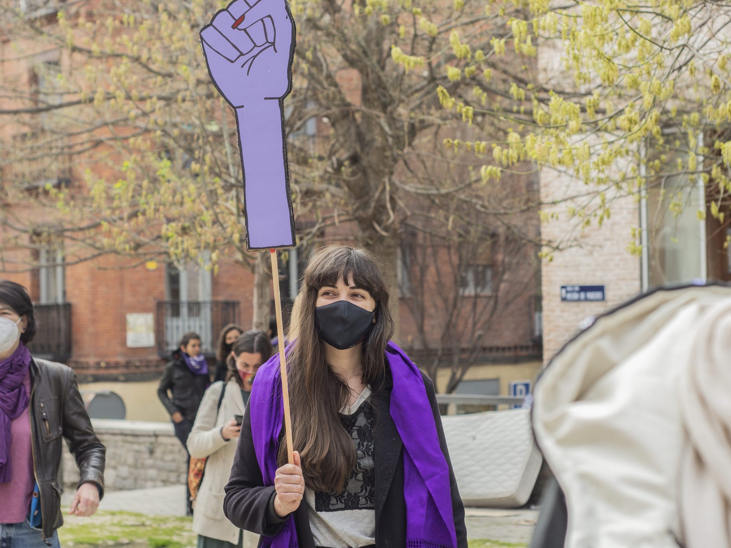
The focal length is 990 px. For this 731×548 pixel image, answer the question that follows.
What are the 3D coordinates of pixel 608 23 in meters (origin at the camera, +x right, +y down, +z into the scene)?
(1.65, -1.70, 6.73)

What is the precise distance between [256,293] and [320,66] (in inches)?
111

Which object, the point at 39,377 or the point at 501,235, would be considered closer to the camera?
the point at 39,377

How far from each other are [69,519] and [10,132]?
37.6 ft

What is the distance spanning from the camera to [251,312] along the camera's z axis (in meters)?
22.5

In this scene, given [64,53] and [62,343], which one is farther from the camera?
[62,343]

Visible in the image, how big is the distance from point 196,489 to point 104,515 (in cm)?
502

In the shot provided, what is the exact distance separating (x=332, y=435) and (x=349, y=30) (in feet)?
23.8

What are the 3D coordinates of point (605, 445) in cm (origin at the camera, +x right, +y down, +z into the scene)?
(36, 26, 151)

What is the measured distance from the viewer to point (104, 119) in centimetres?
1185

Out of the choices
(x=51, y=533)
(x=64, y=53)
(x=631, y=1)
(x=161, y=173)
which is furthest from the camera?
(x=64, y=53)

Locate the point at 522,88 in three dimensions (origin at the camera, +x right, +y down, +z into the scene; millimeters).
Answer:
(1396, -1646, 8795)

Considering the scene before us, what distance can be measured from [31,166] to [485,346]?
12.1 m

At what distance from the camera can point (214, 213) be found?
29.4 feet

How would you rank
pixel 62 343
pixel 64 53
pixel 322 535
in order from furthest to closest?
pixel 62 343 > pixel 64 53 > pixel 322 535

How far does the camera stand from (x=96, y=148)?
664 inches

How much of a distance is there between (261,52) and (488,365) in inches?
814

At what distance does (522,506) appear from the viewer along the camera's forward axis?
10.6 m

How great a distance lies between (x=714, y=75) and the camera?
5733 millimetres

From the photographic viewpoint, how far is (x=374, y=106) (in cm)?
1022

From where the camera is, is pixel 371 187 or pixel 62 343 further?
pixel 62 343

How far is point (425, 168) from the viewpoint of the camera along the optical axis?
11472mm

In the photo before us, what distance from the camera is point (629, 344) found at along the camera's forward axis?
5.40 ft
